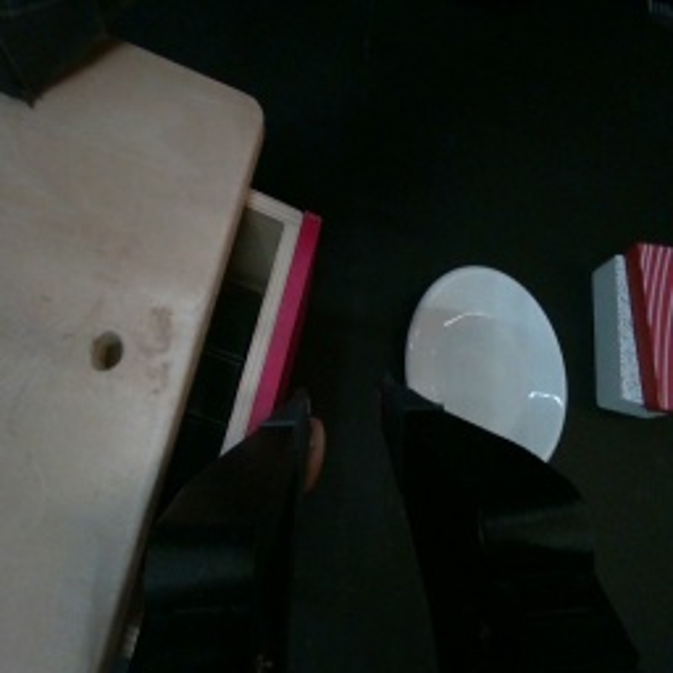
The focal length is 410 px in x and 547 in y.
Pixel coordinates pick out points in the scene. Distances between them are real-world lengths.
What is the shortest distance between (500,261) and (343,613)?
188mm

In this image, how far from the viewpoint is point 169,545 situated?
0.07 meters

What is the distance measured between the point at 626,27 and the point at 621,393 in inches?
9.37

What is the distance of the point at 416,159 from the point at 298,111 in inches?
3.23

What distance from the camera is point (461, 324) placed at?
252 millimetres

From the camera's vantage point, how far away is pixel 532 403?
0.801 feet

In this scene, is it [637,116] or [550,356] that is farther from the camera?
[637,116]

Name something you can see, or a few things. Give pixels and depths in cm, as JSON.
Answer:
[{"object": "small cube", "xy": [640, 329], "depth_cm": 24.3}]

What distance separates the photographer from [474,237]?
0.889ft

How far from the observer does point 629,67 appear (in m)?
0.32

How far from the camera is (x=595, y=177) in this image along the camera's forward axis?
0.29 metres

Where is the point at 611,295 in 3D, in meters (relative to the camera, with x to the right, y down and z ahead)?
(0.172, -0.021, 0.257)

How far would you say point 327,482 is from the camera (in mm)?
228

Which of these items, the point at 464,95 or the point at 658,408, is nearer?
the point at 658,408

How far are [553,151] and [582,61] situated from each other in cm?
7.1

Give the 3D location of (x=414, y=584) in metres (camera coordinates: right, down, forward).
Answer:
(0.042, 0.101, 0.224)

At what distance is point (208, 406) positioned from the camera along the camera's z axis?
0.22 m

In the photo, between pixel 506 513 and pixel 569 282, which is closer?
pixel 506 513
